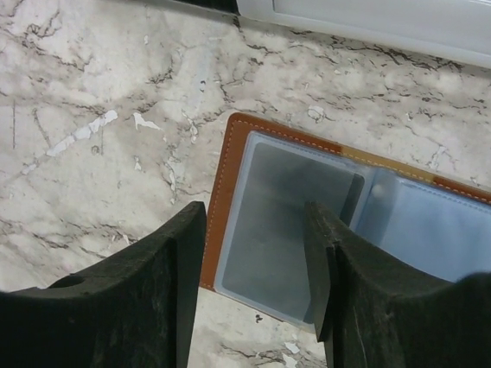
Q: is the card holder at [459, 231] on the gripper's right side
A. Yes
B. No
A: A. Yes
